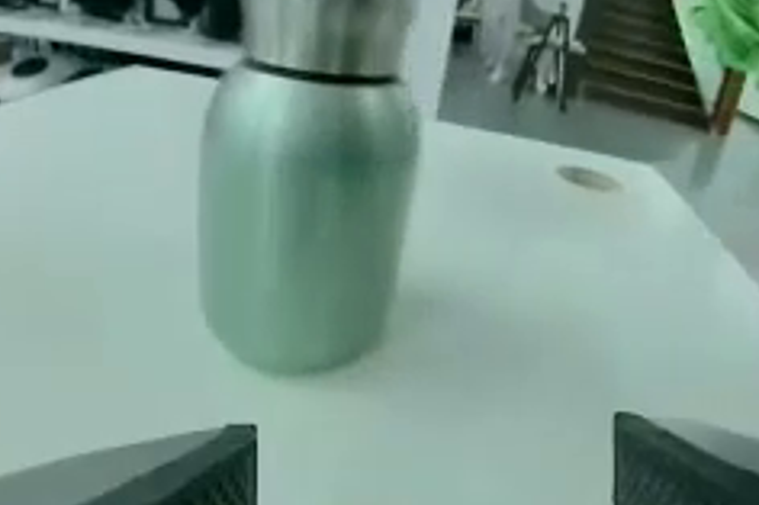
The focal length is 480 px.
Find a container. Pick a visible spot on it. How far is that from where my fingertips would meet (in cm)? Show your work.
Where the fingertips would meet: pixel (464, 410), depth ~ 11.0 cm
Container: pixel (303, 156), depth ~ 13.9 cm
Ahead = object depth - fingertip depth = 13.9 - 11.0 = 2.9 cm
Right of the fingertips ~ -4.5 cm
Down from the fingertips ~ -6.3 cm
Distance = sqrt(ahead**2 + right**2 + down**2) = sqrt(2.9**2 + (-4.5)**2 + (-6.3)**2) = 8.3 cm
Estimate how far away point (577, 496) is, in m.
0.138
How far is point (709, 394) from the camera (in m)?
0.191
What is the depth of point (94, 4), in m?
1.443
